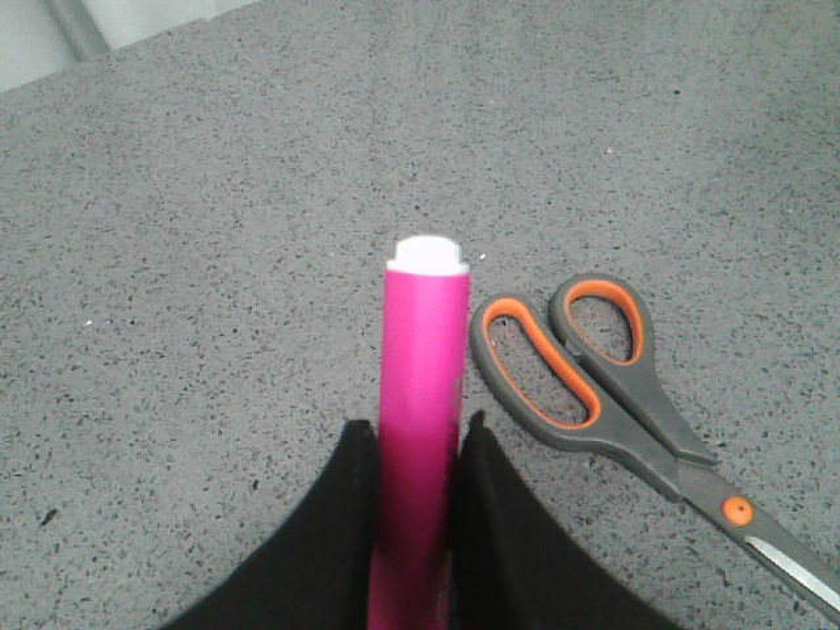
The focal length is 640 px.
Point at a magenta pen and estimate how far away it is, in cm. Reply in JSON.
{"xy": [427, 276], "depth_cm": 9.5}
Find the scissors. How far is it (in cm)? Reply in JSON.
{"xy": [631, 425], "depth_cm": 24.5}
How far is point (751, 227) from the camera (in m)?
0.319
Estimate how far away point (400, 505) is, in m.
0.102
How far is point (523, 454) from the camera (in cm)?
24.7
